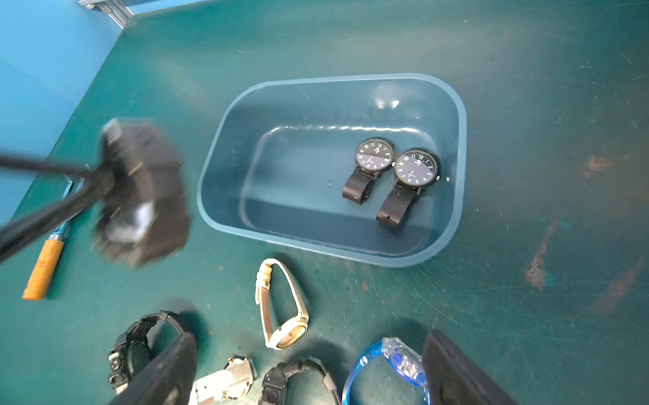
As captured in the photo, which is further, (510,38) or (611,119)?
(510,38)

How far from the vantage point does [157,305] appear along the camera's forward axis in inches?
12.04

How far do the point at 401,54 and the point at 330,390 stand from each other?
0.360 metres

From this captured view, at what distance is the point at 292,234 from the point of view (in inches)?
11.59

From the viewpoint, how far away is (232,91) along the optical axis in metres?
0.414

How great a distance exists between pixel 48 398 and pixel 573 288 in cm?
56.3

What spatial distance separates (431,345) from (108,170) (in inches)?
7.48

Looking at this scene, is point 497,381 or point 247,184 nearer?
point 497,381

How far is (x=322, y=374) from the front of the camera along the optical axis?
0.711 ft

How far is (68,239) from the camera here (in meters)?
0.386

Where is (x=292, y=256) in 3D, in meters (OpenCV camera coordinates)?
(-0.037, 0.055, 0.289)

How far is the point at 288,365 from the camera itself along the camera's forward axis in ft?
0.724

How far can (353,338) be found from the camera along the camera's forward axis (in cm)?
24.6

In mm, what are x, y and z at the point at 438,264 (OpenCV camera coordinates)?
(103, 53, 252)

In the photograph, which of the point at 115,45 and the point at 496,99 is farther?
the point at 115,45

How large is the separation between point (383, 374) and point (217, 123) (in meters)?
0.370

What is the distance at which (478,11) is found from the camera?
34.7cm

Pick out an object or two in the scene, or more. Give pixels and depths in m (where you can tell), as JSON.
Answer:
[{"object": "clear blue watch", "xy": [387, 385]}, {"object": "cream-strapped watch", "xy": [282, 305], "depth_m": 0.272}, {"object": "green mat", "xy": [538, 100], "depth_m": 0.286}, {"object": "storage box", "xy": [462, 140], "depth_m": 0.220}]
